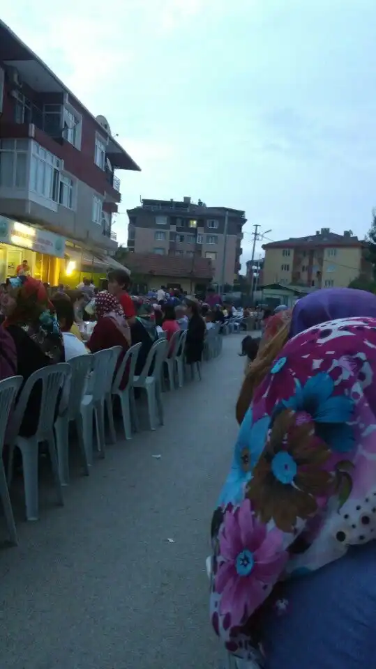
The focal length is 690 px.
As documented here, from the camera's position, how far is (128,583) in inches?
158

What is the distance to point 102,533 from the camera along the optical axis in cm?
483

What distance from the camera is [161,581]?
4.07 m

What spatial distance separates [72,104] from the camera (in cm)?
3197

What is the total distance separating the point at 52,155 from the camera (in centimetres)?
2966

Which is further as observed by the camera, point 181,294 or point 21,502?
point 181,294

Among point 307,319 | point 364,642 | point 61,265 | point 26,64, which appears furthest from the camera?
point 61,265

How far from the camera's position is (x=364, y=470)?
1.39 m

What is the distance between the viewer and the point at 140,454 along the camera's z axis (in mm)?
7312

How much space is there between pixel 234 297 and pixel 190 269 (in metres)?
10.9

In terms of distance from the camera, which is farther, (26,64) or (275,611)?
(26,64)

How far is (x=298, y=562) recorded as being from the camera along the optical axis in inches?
56.0

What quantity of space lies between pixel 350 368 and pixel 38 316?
4.52 meters

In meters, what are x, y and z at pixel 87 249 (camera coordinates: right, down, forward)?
(-5.11, -4.32, 35.31)

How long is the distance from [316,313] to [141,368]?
7431mm

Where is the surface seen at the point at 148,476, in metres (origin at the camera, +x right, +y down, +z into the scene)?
(-0.36, 1.31, 6.40)

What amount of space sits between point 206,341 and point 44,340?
12882 millimetres

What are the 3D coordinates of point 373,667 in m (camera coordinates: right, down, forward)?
(0.36, 0.64, 1.34)

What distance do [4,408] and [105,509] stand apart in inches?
57.4

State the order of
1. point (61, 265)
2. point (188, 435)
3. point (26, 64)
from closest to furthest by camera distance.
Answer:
point (188, 435), point (26, 64), point (61, 265)

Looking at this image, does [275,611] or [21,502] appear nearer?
[275,611]

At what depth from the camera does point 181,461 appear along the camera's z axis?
7.07m

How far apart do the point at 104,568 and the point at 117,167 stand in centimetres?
4321
